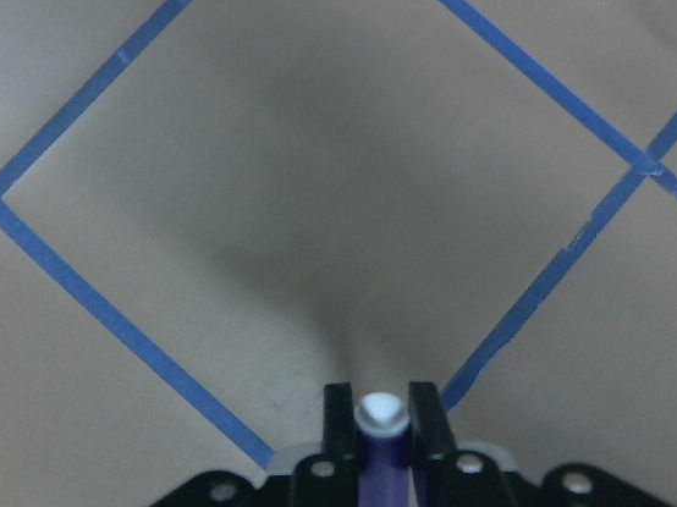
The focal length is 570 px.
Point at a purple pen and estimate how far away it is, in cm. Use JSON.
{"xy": [379, 414], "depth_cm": 13.9}
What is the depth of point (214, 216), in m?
0.288
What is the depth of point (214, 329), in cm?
28.2
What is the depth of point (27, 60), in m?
0.293
